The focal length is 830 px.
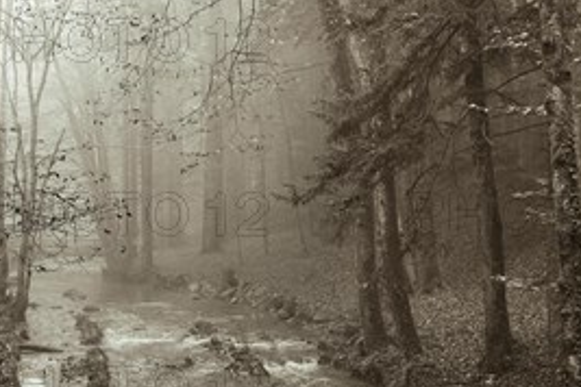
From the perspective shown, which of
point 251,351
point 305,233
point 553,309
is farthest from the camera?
point 305,233

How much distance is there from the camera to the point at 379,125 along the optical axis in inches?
615

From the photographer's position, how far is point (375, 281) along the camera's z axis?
17678 millimetres

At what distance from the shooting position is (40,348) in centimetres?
1985

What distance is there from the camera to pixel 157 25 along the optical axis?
26.4ft

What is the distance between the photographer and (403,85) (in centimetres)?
1497

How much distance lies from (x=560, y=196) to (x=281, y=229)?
99.6ft

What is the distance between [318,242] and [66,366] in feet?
56.4

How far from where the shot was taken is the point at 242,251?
1451 inches

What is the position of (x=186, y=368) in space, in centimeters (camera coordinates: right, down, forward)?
(-234, 393, 1817)

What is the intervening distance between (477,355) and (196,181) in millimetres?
35081

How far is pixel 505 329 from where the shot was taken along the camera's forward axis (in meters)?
15.0

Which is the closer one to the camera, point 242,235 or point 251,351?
point 251,351

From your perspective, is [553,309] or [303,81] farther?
[303,81]

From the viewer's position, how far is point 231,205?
43.0 metres

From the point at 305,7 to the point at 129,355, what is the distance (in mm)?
15317

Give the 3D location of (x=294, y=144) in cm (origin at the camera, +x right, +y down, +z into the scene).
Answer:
(12, -226, 3968)

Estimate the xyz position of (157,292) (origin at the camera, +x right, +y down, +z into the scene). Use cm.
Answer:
(-536, 399, 3276)

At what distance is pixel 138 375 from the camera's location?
57.5ft

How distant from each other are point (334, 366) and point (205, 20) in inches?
1031

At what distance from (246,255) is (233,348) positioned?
54.0ft

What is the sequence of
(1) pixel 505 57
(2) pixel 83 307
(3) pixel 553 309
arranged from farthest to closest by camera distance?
(2) pixel 83 307 > (1) pixel 505 57 > (3) pixel 553 309

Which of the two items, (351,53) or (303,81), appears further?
(303,81)
